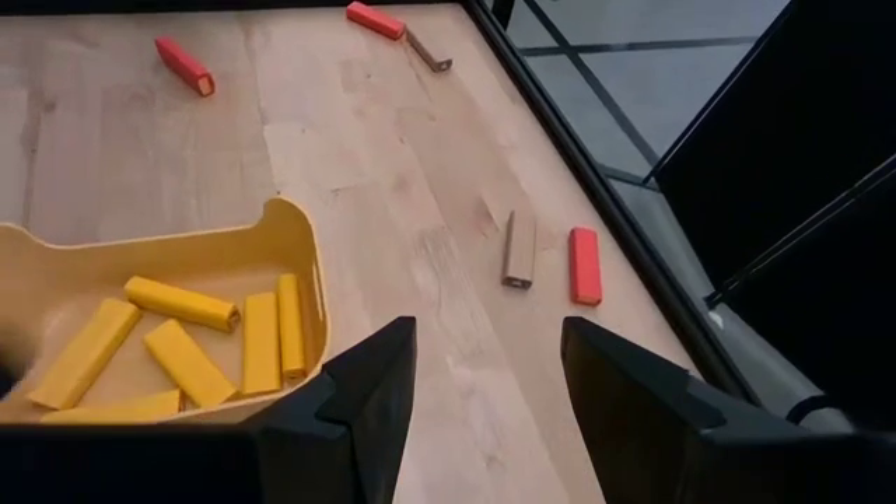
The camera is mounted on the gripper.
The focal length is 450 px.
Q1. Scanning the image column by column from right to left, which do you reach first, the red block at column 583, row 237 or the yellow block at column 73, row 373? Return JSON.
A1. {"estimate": "the red block"}

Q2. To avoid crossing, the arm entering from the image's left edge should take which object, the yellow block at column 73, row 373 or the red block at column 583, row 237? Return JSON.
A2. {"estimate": "the yellow block"}

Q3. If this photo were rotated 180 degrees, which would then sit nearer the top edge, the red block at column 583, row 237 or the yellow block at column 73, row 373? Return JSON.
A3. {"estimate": "the yellow block"}

